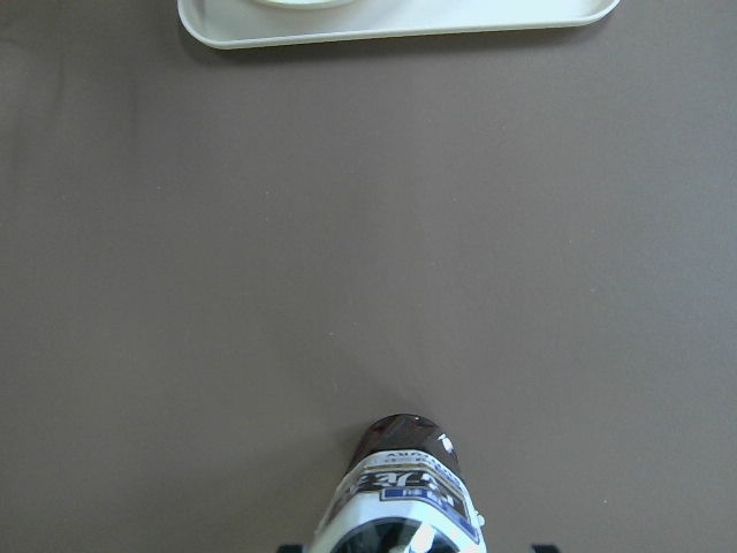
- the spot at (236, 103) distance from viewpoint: 37.4 centimetres
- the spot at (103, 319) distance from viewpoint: 36.5 centimetres
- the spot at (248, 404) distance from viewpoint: 35.2 centimetres
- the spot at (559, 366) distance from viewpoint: 33.9 centimetres
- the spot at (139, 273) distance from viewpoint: 36.7 centimetres
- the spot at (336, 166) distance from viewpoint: 36.4 centimetres
